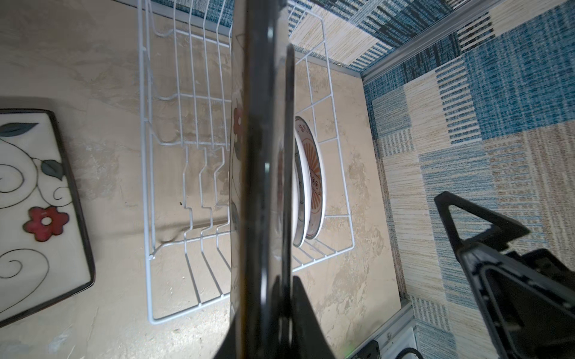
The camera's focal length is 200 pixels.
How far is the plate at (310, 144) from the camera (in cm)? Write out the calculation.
Physical size ~ 14.7 cm
Edges: (307, 124), (318, 234)
Apparent size = sqrt((318 - 307)**2 + (234 - 124)**2) = 111 px
Distance = focal length * physical size / apparent size = 200 * 14.7 / 111 = 26.5 cm
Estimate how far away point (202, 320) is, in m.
0.327
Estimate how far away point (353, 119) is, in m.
0.630
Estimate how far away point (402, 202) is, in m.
0.661
